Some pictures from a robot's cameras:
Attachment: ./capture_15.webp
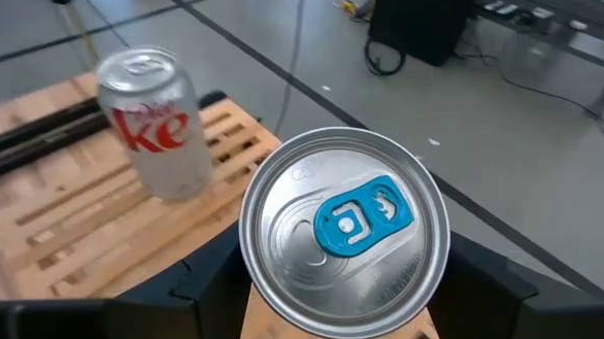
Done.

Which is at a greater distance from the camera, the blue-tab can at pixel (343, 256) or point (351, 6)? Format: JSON {"result": "point (351, 6)"}
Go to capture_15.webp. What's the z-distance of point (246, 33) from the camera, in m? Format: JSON {"result_m": 2.49}
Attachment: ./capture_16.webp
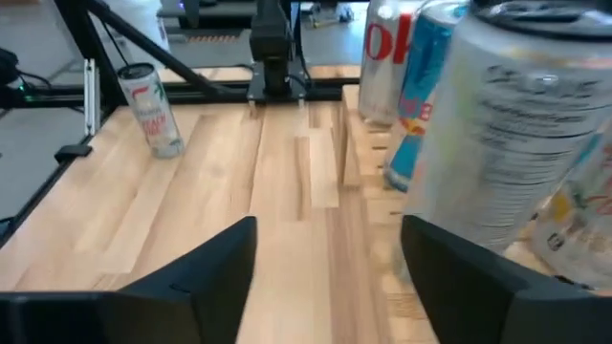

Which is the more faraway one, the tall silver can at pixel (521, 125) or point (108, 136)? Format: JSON {"result": "point (108, 136)"}
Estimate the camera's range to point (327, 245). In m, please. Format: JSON {"result_m": 0.42}
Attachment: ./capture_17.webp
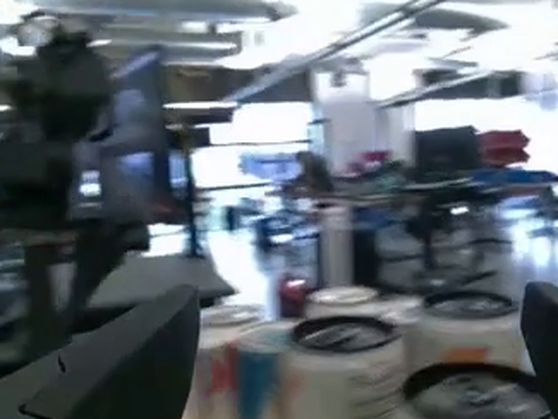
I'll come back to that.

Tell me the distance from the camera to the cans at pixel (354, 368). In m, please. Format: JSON {"result_m": 0.24}
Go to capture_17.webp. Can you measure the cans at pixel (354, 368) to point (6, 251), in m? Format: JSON {"result_m": 0.39}
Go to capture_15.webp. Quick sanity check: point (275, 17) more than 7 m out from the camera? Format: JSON {"result": false}
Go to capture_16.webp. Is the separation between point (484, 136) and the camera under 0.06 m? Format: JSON {"result": false}
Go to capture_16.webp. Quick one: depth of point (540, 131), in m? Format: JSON {"result_m": 0.10}
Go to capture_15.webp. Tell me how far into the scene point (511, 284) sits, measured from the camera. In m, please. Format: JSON {"result_m": 0.06}
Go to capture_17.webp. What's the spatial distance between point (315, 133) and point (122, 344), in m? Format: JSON {"result_m": 4.89}
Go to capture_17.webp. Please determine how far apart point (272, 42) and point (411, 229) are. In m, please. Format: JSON {"result_m": 2.08}
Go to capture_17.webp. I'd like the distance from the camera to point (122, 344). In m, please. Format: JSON {"result_m": 0.08}
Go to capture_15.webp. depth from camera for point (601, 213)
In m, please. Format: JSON {"result_m": 1.59}
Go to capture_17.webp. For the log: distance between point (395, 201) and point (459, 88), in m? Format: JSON {"result_m": 1.26}
